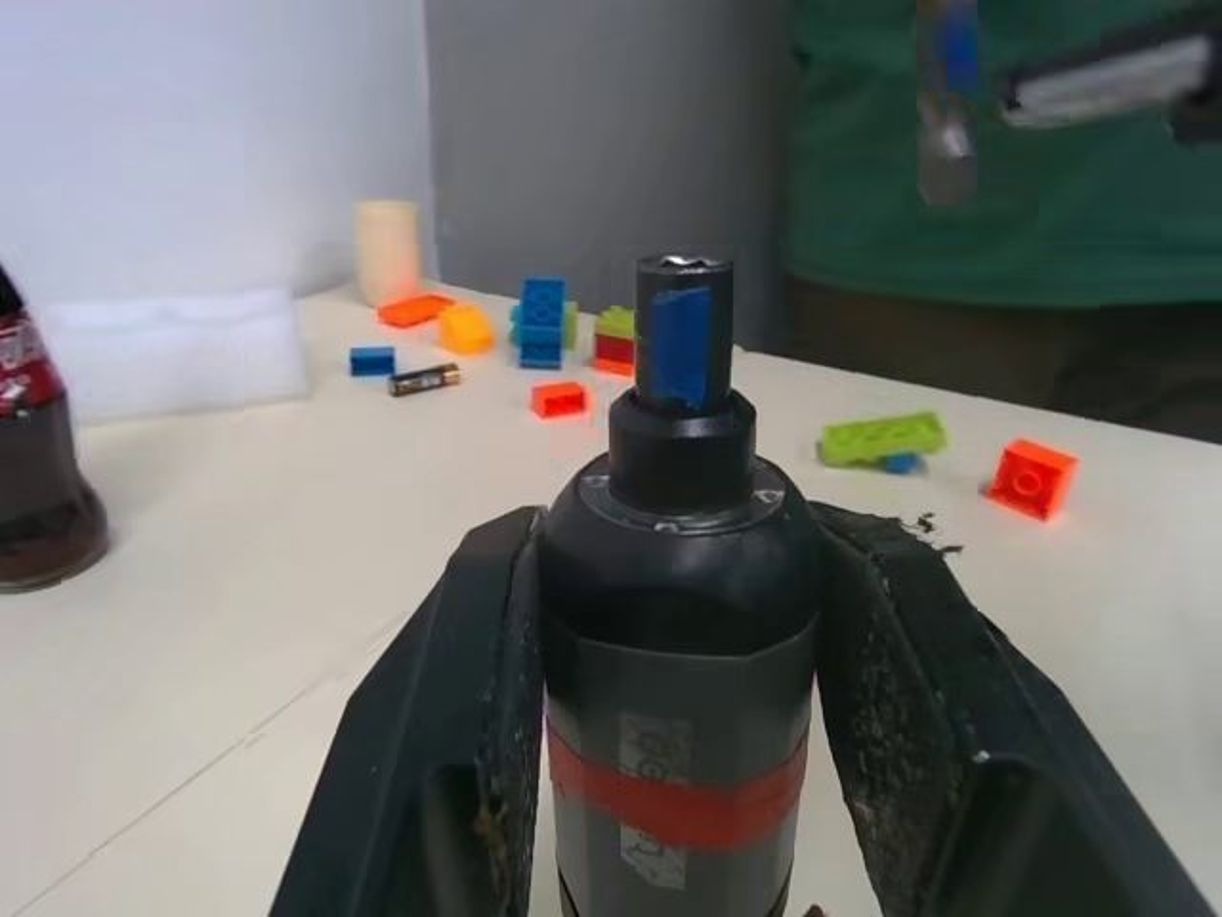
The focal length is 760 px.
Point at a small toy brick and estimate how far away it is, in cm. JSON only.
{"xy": [1033, 478], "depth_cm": 38.0}
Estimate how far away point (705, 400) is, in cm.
7.7
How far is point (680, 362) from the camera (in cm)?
7.5
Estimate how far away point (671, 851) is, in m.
0.09
